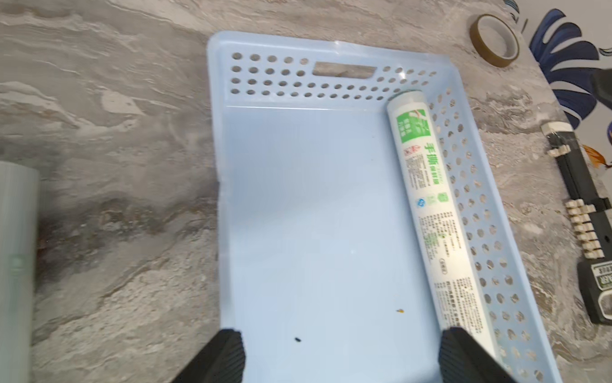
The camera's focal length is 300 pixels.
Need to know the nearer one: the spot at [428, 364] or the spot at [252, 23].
The spot at [428, 364].
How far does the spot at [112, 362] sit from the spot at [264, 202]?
15.3 cm.
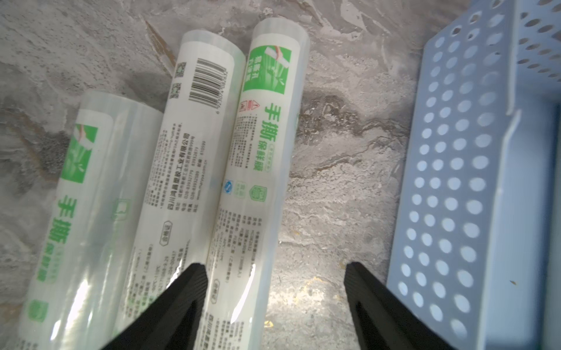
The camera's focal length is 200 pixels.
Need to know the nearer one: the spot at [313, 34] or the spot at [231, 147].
The spot at [231, 147].
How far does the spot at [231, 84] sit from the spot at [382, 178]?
16.4 cm.
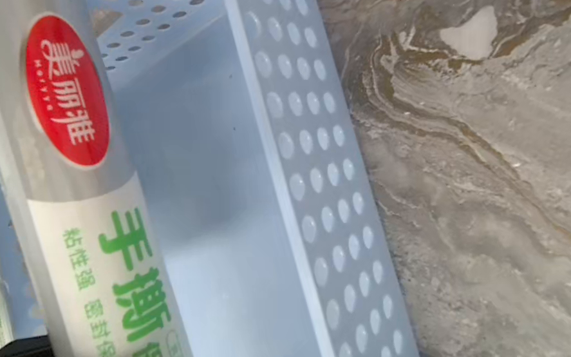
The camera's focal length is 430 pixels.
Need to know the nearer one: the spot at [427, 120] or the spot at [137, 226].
The spot at [137, 226].
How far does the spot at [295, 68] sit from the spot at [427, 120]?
6.5 cm.
